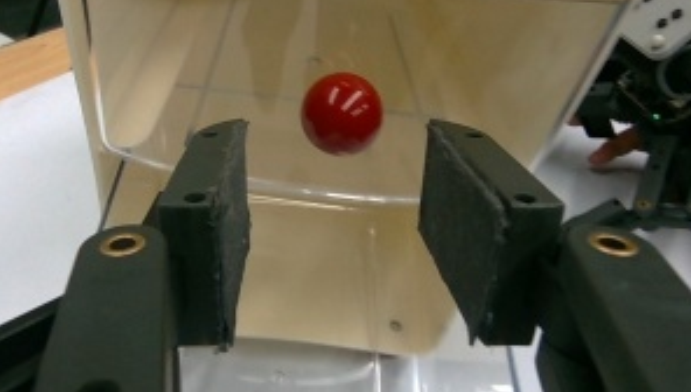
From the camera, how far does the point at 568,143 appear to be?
398mm

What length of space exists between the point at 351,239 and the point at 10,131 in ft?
0.716

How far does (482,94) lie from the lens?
191mm

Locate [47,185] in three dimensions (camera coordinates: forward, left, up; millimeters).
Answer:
(264, 163, 6)

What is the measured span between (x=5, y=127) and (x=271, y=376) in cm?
22.9

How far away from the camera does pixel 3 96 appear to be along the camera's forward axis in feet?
1.057

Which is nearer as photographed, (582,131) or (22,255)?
(22,255)

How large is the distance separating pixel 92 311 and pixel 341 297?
17.8 cm

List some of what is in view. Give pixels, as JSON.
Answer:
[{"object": "knob", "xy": [341, 113]}]

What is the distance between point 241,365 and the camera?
0.211m

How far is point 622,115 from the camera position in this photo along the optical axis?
311 mm

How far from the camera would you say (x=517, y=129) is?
0.539 ft

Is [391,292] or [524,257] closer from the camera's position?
[524,257]

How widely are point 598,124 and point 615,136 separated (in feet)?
0.092

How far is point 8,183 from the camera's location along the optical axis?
25.9 cm

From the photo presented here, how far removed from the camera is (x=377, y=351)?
0.212 meters

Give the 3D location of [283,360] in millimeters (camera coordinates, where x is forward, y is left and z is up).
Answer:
(217, 27, -70)

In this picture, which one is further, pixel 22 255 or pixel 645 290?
pixel 22 255
